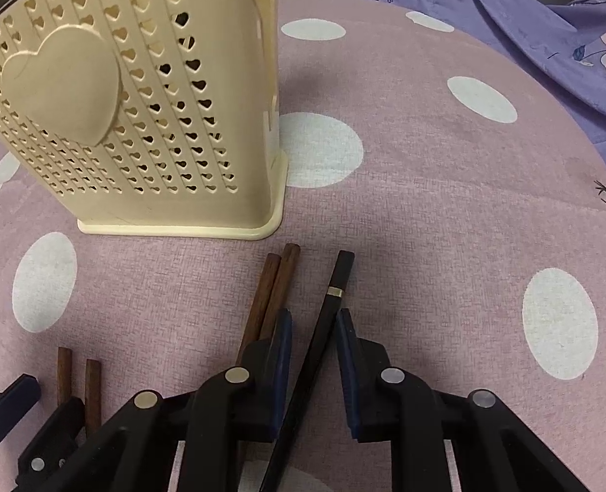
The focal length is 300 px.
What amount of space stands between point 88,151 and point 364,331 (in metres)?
0.139

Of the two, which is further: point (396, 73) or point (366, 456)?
point (396, 73)

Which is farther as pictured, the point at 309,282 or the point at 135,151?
the point at 309,282

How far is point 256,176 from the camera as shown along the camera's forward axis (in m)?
0.114

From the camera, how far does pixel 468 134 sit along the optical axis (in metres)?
0.188

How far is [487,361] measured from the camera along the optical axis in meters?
0.117

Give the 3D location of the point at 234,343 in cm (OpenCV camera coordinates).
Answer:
(-3.0, 4.3, 12.6)

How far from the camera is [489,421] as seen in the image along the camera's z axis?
55 mm

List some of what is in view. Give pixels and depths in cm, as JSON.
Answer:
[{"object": "round table", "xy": [460, 217], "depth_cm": 15.4}, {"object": "black chopstick", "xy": [322, 331], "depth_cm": 12.6}]

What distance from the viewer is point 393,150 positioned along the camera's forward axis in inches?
7.00

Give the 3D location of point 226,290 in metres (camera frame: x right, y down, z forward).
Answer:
(-0.036, 0.021, 0.137)

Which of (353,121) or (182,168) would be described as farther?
(353,121)

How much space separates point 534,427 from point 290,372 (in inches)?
5.06

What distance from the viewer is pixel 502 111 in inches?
8.11

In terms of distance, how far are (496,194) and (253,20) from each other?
171mm

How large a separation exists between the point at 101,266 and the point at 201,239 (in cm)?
6.4

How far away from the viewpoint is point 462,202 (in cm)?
15.9

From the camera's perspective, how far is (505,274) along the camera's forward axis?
0.451 ft
